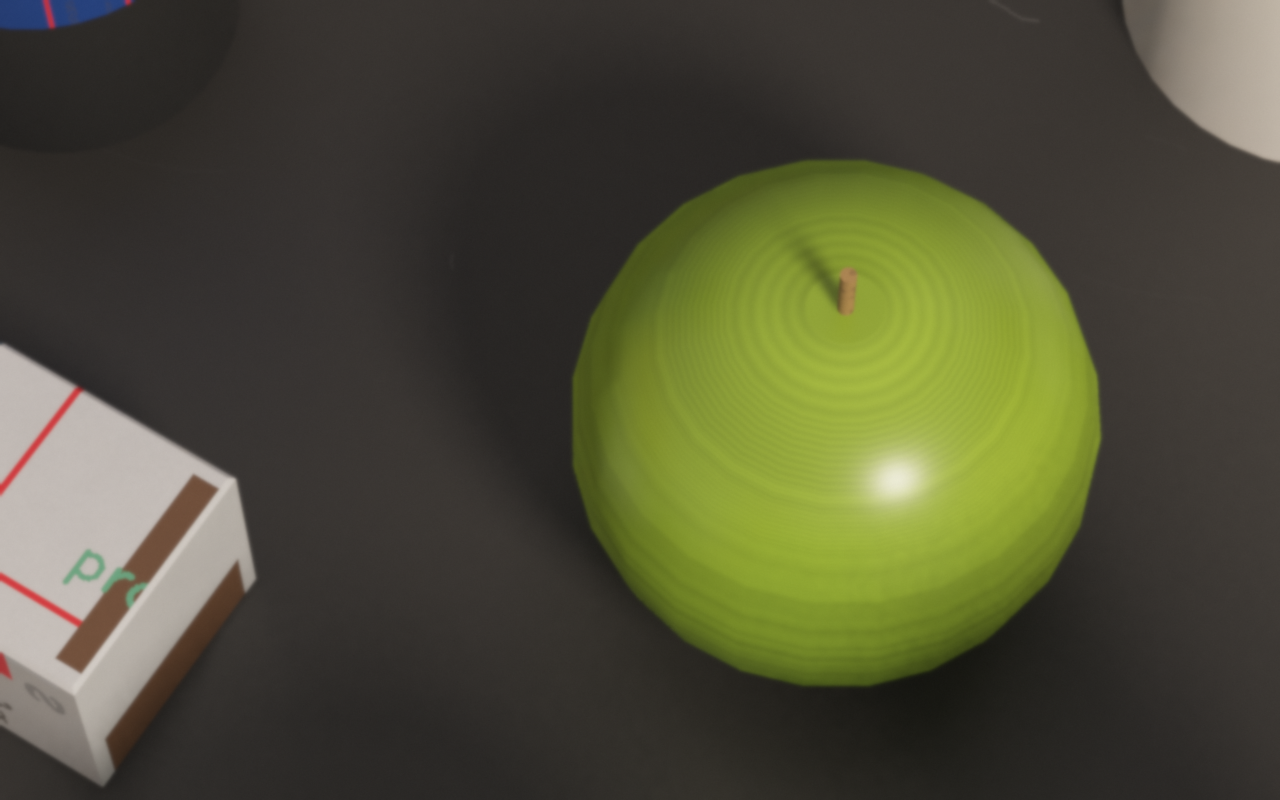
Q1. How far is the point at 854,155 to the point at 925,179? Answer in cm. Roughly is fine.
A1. 7 centimetres

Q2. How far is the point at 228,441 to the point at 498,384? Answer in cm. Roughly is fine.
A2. 5 centimetres

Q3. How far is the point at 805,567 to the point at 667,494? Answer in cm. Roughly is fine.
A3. 2 centimetres

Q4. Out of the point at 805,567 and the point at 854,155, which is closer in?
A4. The point at 805,567

